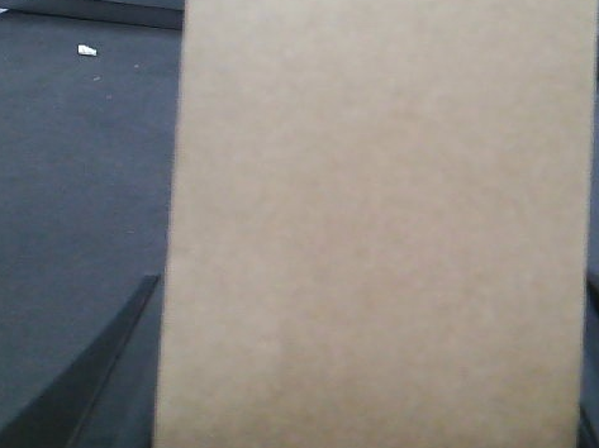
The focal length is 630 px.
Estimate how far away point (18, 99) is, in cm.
90.9
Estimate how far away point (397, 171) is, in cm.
8.4
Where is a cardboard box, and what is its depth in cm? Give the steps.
Pixel: (383, 151)
Endpoints: (176, 152), (589, 174)
Apparent size = sqrt((589 - 176)^2 + (174 - 152)^2) = 414 px
Physical size: about 5.6 cm
Depth = focal length * physical size / apparent size = 630 * 5.6 / 414 = 8.5 cm
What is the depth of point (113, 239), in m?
0.644
